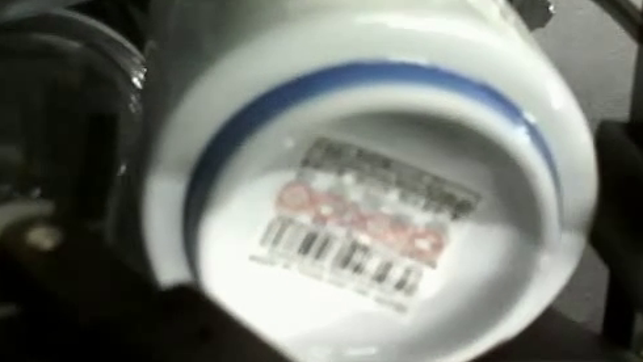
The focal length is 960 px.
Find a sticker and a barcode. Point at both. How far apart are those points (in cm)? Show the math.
Sticker: pixel (368, 213), depth ≈ 14.2 cm
Barcode: pixel (315, 245), depth ≈ 14.4 cm
Gap in the image plane ≈ 0.9 cm
Depth gap = 14.4 − 14.2 = 0.2 cm
Distance = √(gap in the image plane² + depth gap²) = √(0.9² + 0.2²) = 0.9 cm
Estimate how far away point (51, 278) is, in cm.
10.8
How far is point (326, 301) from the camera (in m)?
0.148
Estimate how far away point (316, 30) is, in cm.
13.9
